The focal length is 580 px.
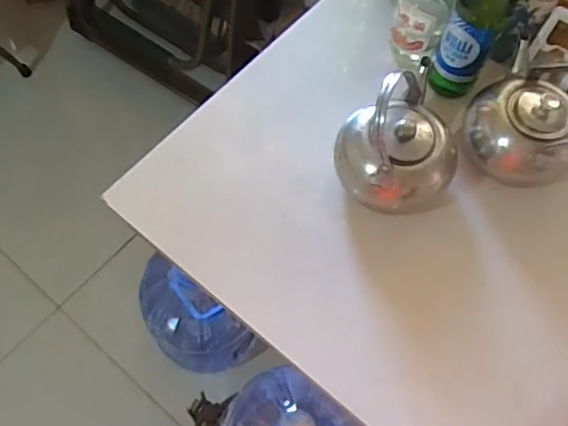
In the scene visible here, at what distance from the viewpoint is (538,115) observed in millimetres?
687

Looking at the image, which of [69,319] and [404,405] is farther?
[69,319]

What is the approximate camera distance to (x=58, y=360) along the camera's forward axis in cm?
145.5

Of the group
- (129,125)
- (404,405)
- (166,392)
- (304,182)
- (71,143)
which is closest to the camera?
(404,405)

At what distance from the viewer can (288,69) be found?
0.906 meters

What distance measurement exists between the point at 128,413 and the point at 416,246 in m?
1.058

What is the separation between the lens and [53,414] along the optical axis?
1.476 m

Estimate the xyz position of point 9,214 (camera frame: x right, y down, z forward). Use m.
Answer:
(-0.748, 0.003, 1.593)

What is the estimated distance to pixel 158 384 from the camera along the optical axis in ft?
4.568

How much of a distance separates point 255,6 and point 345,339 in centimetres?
90.6

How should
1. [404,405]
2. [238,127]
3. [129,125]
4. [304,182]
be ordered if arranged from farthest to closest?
[129,125]
[304,182]
[238,127]
[404,405]

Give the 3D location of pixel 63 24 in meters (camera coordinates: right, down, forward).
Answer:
(-0.634, -0.542, 1.680)

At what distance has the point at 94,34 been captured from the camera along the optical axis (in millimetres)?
1765

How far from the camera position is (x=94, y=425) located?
1.510 m

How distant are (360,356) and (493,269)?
0.622 ft

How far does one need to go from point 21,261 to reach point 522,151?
53.60 inches

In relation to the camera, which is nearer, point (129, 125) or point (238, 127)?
point (238, 127)

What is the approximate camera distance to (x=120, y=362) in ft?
4.634

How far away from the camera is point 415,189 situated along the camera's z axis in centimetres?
68.9

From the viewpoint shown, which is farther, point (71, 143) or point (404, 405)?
point (71, 143)

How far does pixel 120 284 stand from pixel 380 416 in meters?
0.956

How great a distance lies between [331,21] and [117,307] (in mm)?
884

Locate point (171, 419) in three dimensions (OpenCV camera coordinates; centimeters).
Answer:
(-26.6, 48.6, 137.8)
